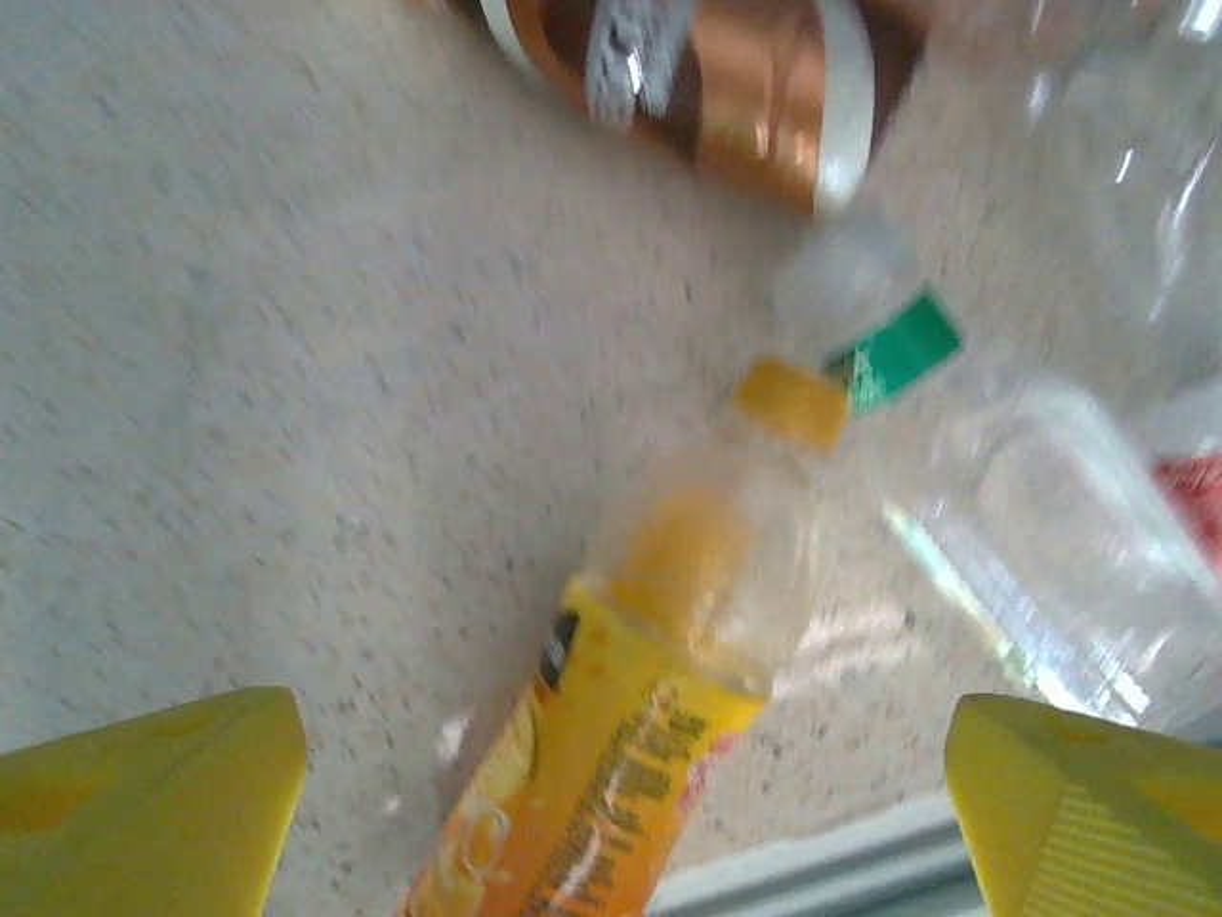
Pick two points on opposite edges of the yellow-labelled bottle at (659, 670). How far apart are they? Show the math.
Actual size ≈ 5.6 cm
Edge pixels: (558, 616), (751, 720)
Size in the image = √((751 - 558)² + (720 - 616)²) = 219 px
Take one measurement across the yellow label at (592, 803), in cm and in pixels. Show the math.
Actual size ≈ 5.4 cm
Edge pixels: (490, 750), (671, 845)
Size in the image = √((671 - 490)² + (845 - 750)²) = 204 px
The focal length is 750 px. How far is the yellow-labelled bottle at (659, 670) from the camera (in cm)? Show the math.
Depth = focal length × actual size / size in the image = 750 × 5.6 / 219 = 19.2 cm
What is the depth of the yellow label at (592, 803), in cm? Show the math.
Depth = focal length × actual size / size in the image = 750 × 5.4 / 204 = 19.9 cm
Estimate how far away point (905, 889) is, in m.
0.257
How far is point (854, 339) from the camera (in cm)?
20.1
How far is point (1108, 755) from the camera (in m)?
0.071
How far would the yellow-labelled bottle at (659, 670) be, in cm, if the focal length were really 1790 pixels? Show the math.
Depth = focal length × actual size / size in the image = 1790 × 5.6 / 219 = 45.8 cm
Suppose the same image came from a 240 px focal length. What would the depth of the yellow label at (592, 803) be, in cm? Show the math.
Depth = focal length × actual size / size in the image = 240 × 5.4 / 204 = 6.4 cm
